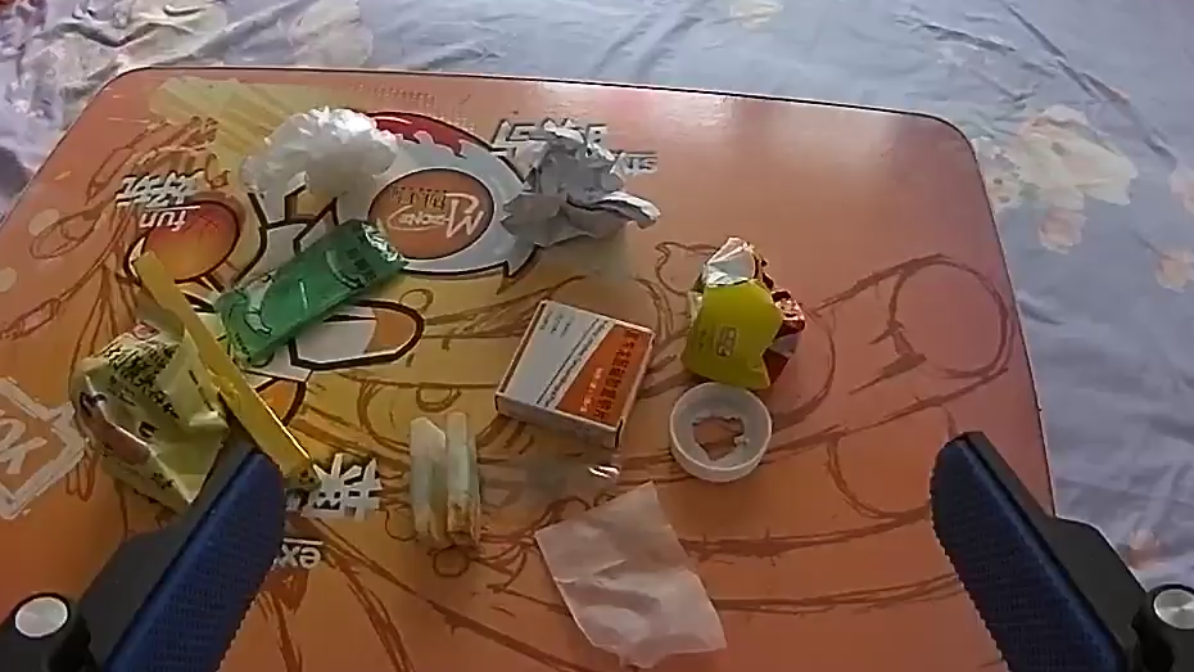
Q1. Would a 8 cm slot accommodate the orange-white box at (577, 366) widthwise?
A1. yes

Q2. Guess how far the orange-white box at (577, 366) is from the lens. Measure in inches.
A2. 12.2

